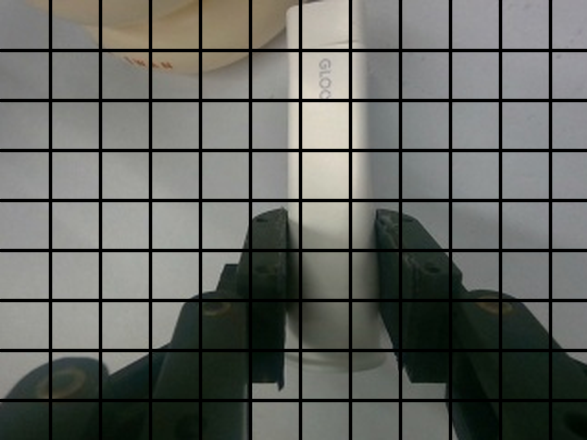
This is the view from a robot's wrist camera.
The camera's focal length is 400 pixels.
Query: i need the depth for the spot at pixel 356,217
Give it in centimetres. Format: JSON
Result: {"answer_cm": 8.1}
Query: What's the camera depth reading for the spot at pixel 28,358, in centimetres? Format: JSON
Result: {"answer_cm": 16.8}
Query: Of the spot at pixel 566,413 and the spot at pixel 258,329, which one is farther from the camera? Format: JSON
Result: {"answer": "spot at pixel 258,329"}
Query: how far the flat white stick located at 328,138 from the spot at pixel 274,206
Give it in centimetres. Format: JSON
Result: {"answer_cm": 5.3}
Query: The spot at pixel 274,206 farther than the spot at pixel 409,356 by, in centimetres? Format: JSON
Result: {"answer_cm": 6.0}
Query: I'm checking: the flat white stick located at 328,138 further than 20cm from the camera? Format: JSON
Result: {"answer": false}
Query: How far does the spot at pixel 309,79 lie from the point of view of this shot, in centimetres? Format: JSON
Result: {"answer_cm": 8.6}
